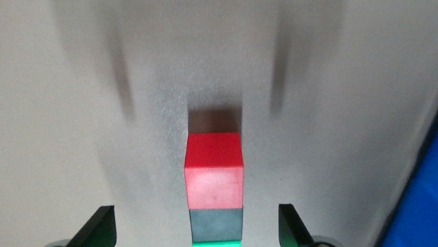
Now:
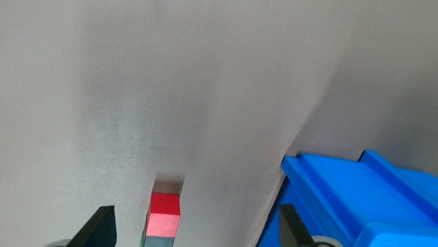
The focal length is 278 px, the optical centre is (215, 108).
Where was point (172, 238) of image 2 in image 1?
[238, 210]
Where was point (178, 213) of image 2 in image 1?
[240, 164]
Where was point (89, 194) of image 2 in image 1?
[87, 149]
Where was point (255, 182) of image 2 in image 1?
[387, 87]
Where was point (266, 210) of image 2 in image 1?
[412, 143]
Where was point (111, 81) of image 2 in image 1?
out of view
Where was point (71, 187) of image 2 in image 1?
[55, 141]
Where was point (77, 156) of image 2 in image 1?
[39, 82]
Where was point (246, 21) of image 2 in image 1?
out of view
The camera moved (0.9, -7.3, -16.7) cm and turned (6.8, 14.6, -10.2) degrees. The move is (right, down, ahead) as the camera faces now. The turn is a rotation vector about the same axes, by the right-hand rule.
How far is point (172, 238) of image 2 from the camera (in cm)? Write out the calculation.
Match in image 1: (238, 210)
Lens distortion: small
Without the rotation = (238, 210) rotated by (-6.8, -14.6, 10.2) degrees = (143, 248)
Parallax in x = 143 - 172 = -29 px
Pixels from centre = 143 - 215 = -72 px
Depth = (focal length * move right - pixels from centre * move ahead) / parallax = (278 * 0.9 - (-72) * (-16.7)) / (-29) = (250.2 - 1202.4) / (-29) = -952.2 / (-29) = 32.8 cm
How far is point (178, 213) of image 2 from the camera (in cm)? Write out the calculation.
Match in image 1: (240, 164)
Lens distortion: small
Without the rotation = (240, 164) rotated by (-6.8, -14.6, 10.2) degrees = (155, 198)
Parallax in x = 155 - 178 = -23 px
Pixels from centre = 155 - 215 = -60 px
Depth = (focal length * move right - pixels from centre * move ahead) / parallax = (278 * 0.9 - (-60) * (-16.7)) / (-23) = (250.2 - 1002) / (-23) = -751.8 / (-23) = 32.7 cm
